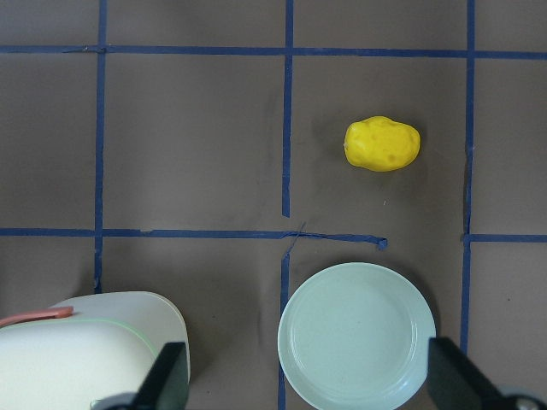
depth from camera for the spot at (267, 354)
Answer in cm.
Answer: It's about 52.2 centimeters away.
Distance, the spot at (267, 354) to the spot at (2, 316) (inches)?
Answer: Roughly 14.1 inches in a straight line.
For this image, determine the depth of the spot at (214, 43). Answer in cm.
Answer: It's 51.3 centimeters away.
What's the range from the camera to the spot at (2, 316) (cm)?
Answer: The depth is 52.2 centimeters.
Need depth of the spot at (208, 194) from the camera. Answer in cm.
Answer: Looks like 51.7 centimeters.
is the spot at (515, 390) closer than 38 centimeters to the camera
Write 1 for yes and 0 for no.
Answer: 0
